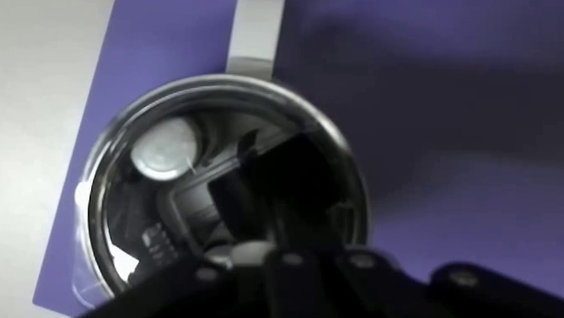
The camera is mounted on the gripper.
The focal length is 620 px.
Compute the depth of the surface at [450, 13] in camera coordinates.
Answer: 27.2 cm
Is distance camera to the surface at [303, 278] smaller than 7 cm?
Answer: no
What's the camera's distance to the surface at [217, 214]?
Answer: 18.9 cm
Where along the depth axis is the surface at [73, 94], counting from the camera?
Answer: 27.4 cm
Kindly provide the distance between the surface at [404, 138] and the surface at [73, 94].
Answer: 14.9 cm
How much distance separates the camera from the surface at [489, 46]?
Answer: 27.4 cm
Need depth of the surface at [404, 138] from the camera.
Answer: 27.9 cm
